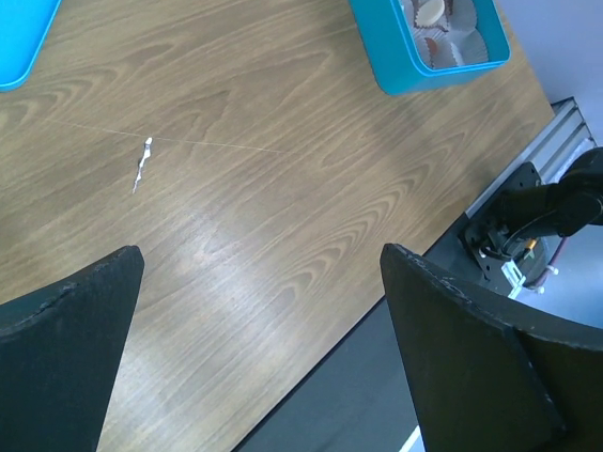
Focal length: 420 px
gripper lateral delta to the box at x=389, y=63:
14.0 cm to the right
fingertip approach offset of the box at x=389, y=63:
32.7 cm
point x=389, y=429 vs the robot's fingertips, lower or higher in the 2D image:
lower
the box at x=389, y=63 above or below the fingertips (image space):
above
